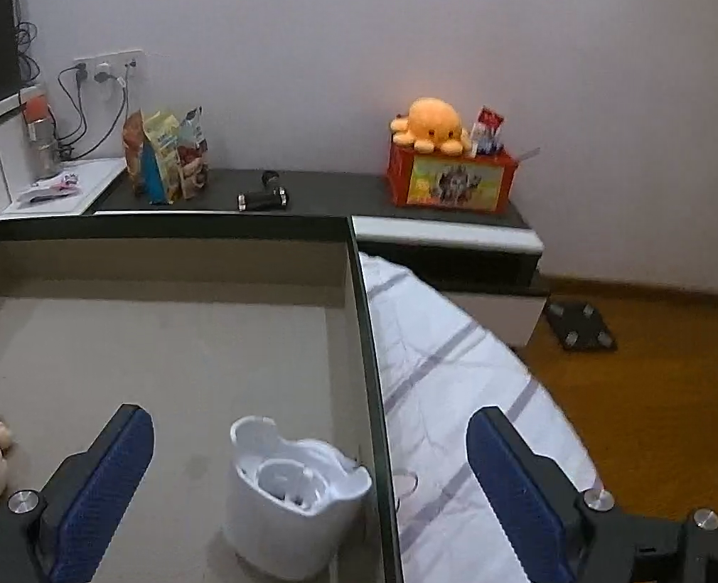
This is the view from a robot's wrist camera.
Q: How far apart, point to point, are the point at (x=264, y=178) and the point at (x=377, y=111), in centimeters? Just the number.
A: 37.9
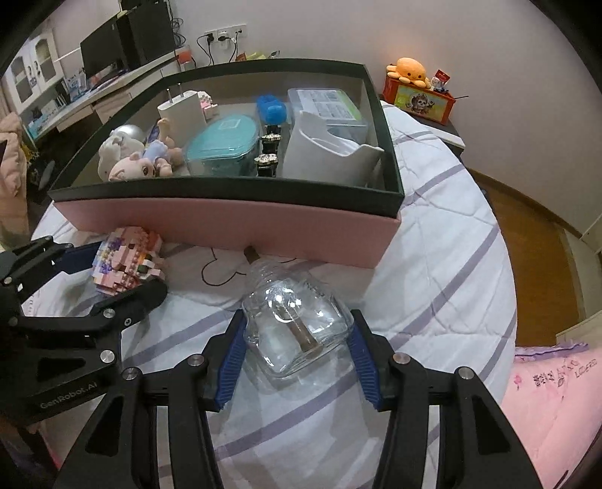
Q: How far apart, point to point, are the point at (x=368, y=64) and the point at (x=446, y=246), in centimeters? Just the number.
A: 121.4
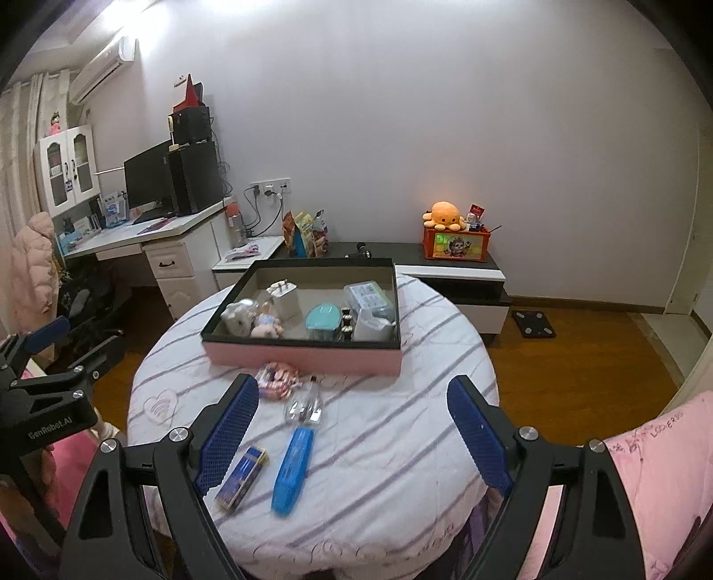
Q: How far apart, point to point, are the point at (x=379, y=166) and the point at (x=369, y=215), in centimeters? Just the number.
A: 28.0
